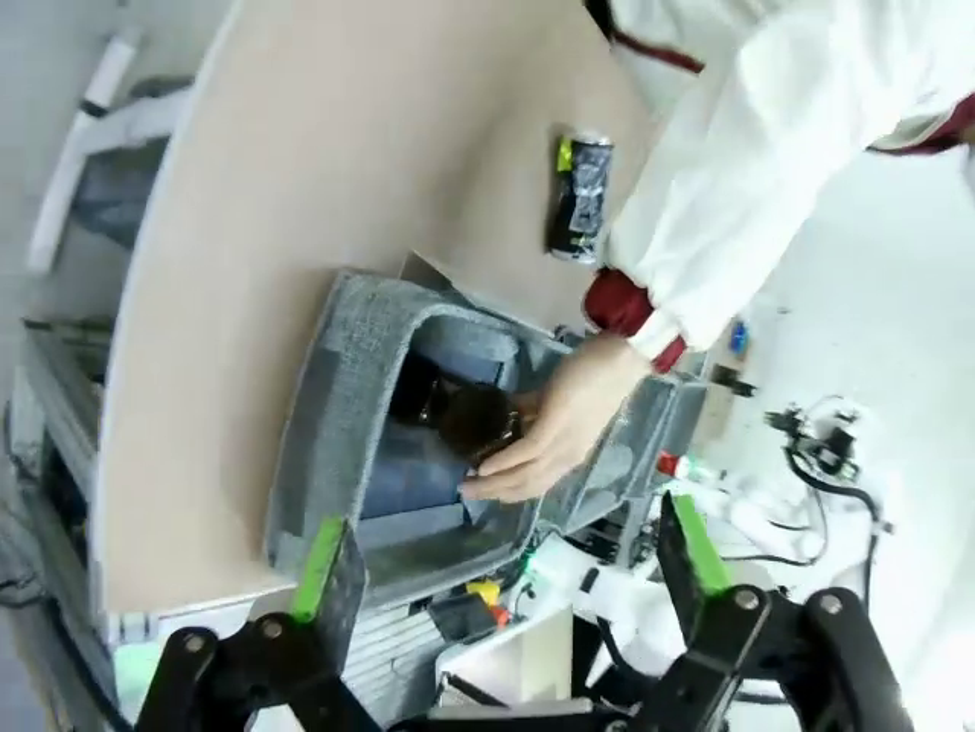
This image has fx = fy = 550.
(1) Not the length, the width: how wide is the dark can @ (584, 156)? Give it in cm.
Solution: 4.9 centimeters or so.
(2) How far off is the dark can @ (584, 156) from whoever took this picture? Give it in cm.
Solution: About 50.6 centimeters from the camera.
